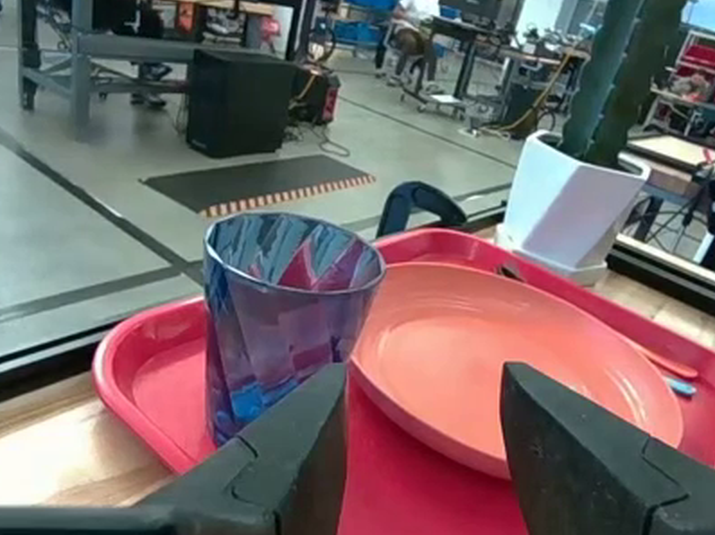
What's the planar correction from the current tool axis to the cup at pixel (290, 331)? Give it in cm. 5.2 cm left, 5.2 cm down
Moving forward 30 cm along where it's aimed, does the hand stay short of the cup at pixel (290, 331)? nope
